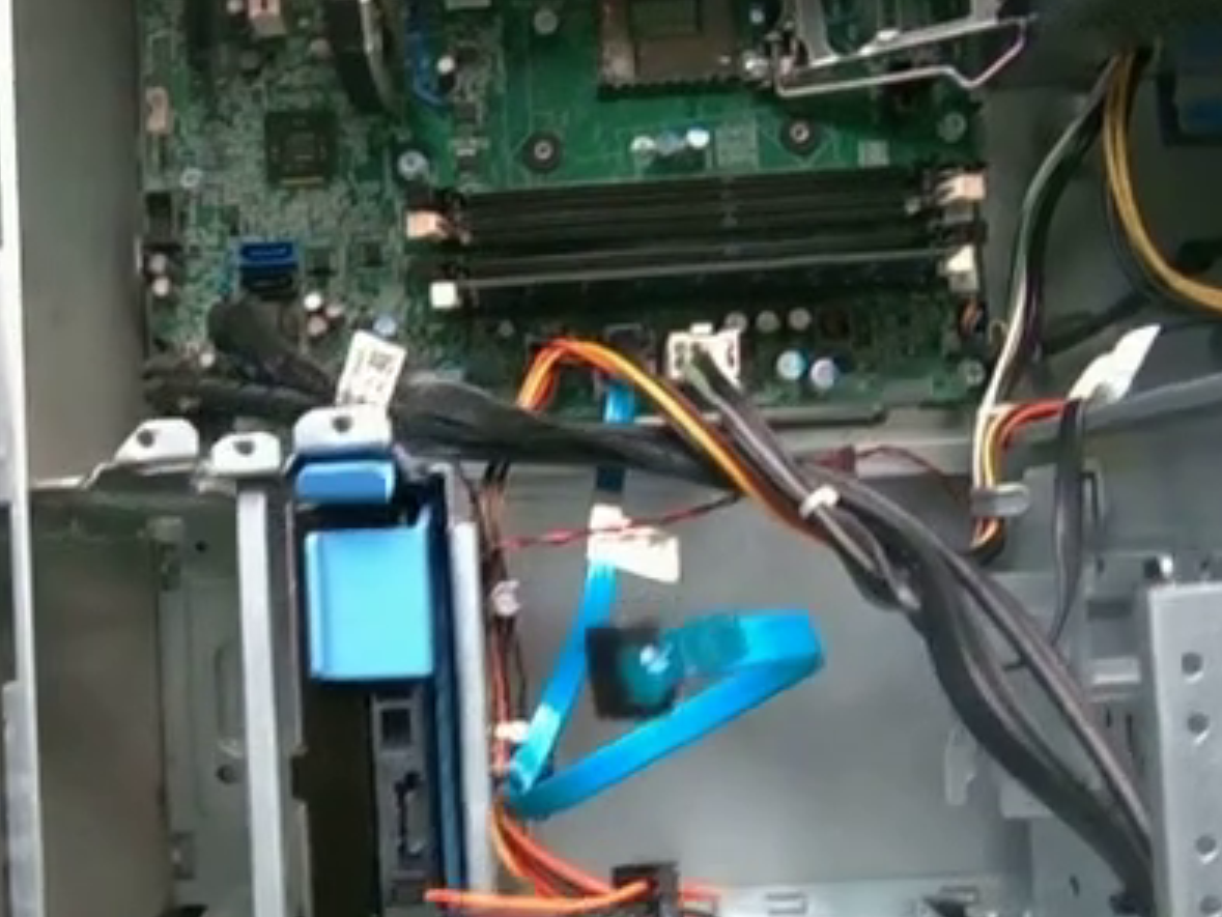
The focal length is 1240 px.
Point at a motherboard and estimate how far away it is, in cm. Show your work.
Location: (598, 35)
Endpoints: (144, 76), (984, 76)
Size in pixels = 984 - 144 = 840 px
Actual size ~ 24.2 cm
Depth = focal length * actual size / size in pixels = 1240 * 24.2 / 840 = 35.7 cm
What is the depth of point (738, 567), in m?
0.37
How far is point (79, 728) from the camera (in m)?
0.30
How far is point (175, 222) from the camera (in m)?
0.36
